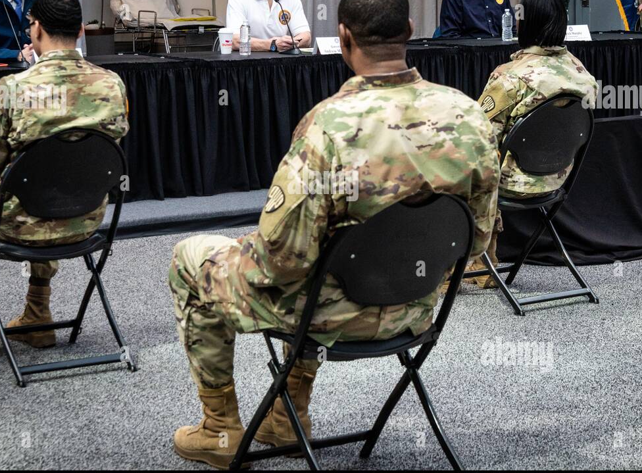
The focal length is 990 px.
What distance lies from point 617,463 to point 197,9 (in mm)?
9116

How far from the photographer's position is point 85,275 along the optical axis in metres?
4.03

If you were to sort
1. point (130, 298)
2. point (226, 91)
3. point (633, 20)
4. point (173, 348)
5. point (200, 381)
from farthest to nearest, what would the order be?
point (633, 20) → point (226, 91) → point (130, 298) → point (173, 348) → point (200, 381)

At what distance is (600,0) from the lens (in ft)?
35.4

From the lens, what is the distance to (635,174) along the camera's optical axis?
4238 mm

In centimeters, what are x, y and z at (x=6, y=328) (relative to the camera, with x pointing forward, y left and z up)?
(300, 95, -28)

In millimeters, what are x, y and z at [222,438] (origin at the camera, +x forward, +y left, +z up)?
(2259, 223, -459)

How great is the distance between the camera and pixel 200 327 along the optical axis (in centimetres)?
209

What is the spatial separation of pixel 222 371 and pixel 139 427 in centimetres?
46

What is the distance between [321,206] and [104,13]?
9100 millimetres

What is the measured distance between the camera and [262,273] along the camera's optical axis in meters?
1.87

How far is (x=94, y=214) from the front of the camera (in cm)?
290

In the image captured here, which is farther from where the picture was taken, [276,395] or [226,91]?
[226,91]

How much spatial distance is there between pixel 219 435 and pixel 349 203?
761 millimetres

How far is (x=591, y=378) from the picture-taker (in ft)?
9.31

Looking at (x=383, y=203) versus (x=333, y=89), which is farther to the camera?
(x=333, y=89)

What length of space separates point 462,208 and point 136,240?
9.90 feet

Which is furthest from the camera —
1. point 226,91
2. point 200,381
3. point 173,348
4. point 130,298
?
point 226,91

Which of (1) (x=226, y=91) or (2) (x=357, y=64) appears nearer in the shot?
(2) (x=357, y=64)

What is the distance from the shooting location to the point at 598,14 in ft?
35.7

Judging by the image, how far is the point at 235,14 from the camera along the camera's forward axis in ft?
19.2

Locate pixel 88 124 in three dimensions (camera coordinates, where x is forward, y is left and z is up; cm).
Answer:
(279, 66, 32)

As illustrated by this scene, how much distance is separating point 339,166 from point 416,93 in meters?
0.23
